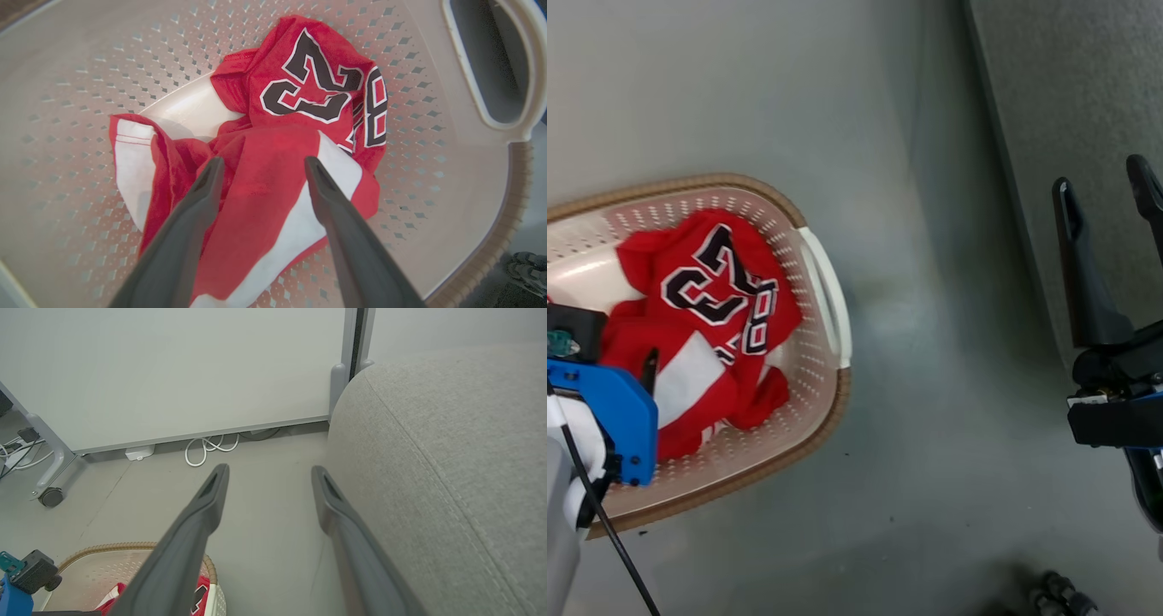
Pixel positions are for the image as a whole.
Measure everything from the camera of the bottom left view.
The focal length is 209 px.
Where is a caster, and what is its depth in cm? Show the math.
Position in the image: (50, 496)
Edge pixels: (44, 505), (60, 489)
Apparent size = √((60 - 44)² + (505 - 489)²) = 23 px
Actual size ≈ 6.4 cm
Distance from the camera = focal length · actual size / apparent size = 209 · 6.4 / 23 = 58.2 cm
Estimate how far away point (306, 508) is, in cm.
52.9
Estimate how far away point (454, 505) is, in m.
0.136
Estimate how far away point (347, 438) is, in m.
0.289
